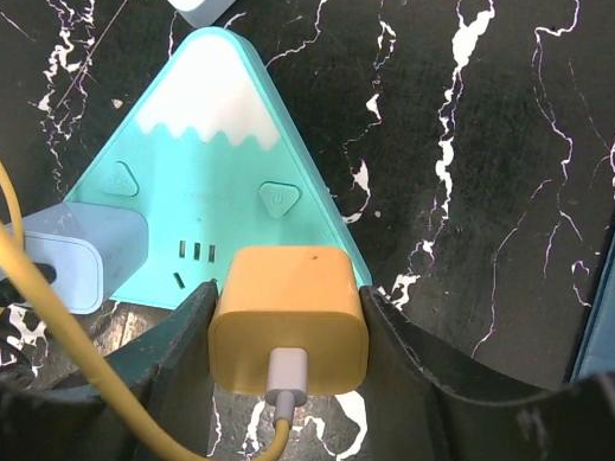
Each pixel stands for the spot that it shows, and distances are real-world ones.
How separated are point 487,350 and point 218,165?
15.4cm

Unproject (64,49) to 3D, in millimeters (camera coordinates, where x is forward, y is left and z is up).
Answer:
(222, 119, 88)

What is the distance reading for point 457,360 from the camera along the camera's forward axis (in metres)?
0.086

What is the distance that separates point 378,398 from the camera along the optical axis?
10.6cm

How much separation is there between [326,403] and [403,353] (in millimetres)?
154

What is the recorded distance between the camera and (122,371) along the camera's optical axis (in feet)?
0.259

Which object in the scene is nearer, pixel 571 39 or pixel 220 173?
pixel 220 173

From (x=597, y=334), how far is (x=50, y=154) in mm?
278

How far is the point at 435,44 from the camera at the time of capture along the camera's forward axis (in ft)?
0.713

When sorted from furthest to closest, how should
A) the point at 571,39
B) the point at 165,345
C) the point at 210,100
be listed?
the point at 571,39
the point at 210,100
the point at 165,345

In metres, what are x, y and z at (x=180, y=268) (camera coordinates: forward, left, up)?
(0.194, 0.053, -0.016)

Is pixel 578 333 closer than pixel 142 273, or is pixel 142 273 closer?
pixel 142 273

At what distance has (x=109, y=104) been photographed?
0.223 m

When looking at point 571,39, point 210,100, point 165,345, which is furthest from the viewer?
point 571,39

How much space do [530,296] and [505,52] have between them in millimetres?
115

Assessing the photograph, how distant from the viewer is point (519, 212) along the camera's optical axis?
0.725 ft

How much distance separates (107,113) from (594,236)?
241 millimetres

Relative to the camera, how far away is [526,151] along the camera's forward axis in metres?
0.219

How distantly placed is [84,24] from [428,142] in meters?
0.175

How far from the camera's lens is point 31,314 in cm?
23.2

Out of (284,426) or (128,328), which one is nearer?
(284,426)

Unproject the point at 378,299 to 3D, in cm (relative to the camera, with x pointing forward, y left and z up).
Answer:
(12.6, -1.9, -1.9)

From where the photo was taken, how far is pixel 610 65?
0.216 metres
